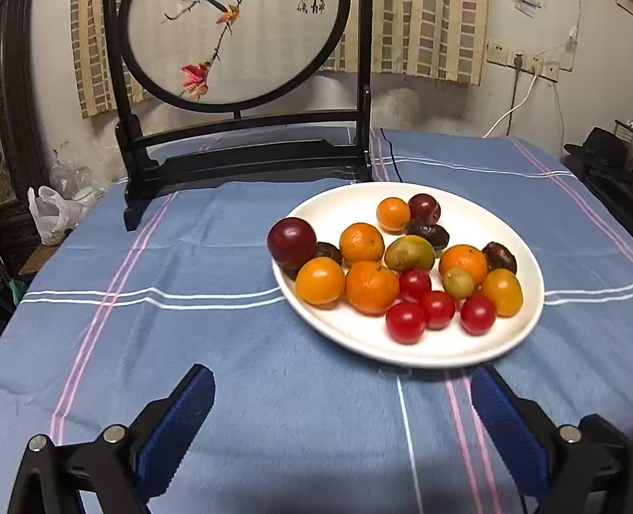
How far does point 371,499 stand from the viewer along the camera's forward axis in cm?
14.4

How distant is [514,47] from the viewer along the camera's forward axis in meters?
0.795

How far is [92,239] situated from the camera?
0.370 meters

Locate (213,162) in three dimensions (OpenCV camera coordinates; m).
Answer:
(-0.150, -0.139, 0.427)

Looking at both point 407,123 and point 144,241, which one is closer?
point 144,241

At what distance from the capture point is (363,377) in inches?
8.31

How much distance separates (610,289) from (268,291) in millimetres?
391

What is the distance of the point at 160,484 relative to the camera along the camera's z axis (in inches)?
2.38

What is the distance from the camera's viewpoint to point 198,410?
0.305 ft

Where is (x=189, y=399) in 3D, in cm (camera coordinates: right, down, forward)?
(-4.2, 4.5, 8.8)

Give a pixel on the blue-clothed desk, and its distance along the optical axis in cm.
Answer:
(193, 333), 25.0 cm

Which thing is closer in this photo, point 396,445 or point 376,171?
point 396,445

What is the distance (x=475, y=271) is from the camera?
0.802 ft

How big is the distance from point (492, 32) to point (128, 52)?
3.684 feet

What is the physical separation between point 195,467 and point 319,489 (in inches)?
3.25

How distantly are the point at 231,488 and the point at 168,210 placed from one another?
1.208 ft

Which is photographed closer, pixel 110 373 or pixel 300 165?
pixel 110 373

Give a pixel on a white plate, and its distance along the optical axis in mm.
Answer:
(474, 225), 328 mm

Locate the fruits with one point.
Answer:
[370,287]

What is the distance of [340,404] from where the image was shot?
0.198 m
